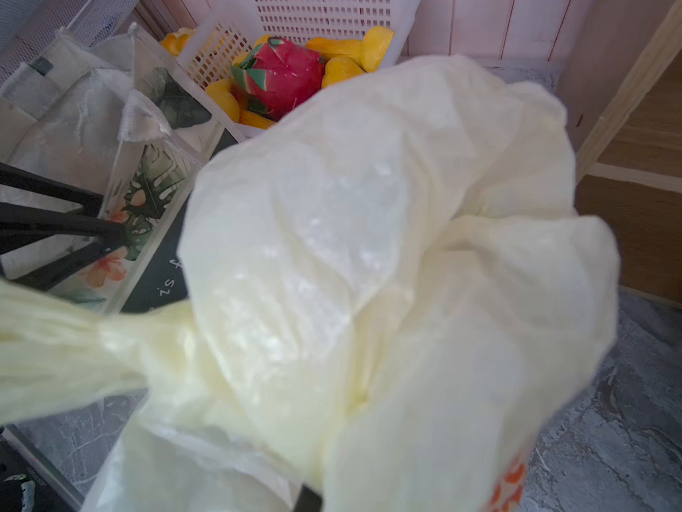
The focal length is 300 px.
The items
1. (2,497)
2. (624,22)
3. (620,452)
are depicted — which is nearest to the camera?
(624,22)

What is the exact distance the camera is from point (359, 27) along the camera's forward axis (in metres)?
0.45

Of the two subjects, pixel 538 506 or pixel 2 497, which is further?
pixel 2 497

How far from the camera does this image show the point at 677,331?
27.8 cm

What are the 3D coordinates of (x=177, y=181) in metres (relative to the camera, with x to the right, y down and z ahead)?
(-0.161, -0.069, 0.293)

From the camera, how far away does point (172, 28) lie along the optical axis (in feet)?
2.13

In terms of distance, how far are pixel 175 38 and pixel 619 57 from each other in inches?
27.46

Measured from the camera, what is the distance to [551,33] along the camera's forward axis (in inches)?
15.97

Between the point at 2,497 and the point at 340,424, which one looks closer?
the point at 340,424

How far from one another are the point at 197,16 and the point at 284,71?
36.8 cm

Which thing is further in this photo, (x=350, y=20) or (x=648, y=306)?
(x=350, y=20)

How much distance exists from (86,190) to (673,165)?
387mm

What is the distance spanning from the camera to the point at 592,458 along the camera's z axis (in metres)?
0.27

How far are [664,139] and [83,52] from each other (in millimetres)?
412

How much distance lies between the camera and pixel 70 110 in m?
0.24

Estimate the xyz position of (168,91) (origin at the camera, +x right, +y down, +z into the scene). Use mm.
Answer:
(-156, -139, 267)

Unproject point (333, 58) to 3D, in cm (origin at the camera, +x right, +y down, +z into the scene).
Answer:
(-1.1, -27.0, 42.9)

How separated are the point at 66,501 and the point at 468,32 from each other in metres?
0.82

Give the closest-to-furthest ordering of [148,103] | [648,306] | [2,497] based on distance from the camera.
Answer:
[148,103], [648,306], [2,497]

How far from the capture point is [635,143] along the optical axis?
17.6cm

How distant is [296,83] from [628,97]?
0.38 metres

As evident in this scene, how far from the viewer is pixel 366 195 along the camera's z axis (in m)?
0.06

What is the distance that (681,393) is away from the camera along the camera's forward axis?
0.27m
